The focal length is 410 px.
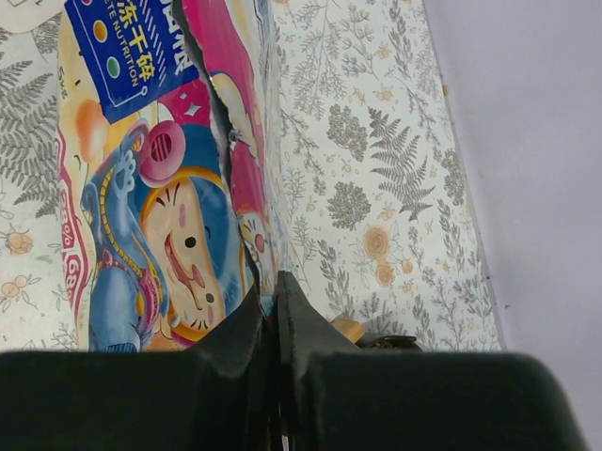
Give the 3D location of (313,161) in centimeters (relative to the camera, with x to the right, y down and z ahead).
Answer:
(1.4, -7.5, 47.6)

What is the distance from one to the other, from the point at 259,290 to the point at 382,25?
1.731 feet

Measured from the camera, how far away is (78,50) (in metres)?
0.227

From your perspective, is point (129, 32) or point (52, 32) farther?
point (52, 32)

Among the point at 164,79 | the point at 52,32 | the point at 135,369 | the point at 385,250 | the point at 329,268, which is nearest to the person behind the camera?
the point at 135,369

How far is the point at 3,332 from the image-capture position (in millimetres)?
314

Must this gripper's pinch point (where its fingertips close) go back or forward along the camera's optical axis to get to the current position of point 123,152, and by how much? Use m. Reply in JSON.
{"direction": "forward", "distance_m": 0.062}

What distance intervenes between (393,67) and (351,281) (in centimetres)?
29.2

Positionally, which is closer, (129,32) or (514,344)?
(129,32)

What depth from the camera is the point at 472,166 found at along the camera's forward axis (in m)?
0.607

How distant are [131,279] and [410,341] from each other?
322 mm

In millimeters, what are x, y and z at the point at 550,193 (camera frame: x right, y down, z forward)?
(315, -41, 529)

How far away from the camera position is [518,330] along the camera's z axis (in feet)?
2.029

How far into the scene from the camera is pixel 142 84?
0.204 metres

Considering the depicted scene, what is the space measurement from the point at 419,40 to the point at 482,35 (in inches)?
3.11

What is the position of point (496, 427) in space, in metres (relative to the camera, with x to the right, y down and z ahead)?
(0.014, 0.015, 0.031)

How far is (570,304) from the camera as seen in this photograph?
54.3cm

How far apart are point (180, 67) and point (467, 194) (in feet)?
1.677

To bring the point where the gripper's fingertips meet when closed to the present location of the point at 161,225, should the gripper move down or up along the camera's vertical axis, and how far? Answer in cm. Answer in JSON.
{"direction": "up", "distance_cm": 2.0}

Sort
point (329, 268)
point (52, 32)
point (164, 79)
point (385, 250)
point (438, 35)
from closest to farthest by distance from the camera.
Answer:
point (164, 79)
point (52, 32)
point (329, 268)
point (385, 250)
point (438, 35)

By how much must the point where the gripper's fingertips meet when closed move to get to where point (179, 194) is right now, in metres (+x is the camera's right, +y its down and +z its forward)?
(-0.047, -0.035, 0.036)

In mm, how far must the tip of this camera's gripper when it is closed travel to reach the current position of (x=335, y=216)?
340

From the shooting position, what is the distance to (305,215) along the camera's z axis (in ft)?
1.523

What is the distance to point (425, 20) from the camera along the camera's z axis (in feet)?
1.939

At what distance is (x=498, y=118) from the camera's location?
56.3cm

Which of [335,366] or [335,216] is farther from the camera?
[335,216]

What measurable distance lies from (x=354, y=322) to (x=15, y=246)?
32.8 centimetres
